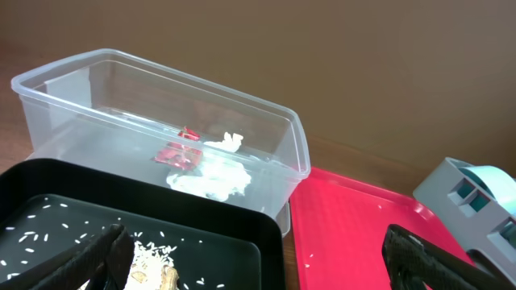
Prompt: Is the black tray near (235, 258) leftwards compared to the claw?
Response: yes

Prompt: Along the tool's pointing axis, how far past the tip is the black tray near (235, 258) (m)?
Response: 0.130 metres.

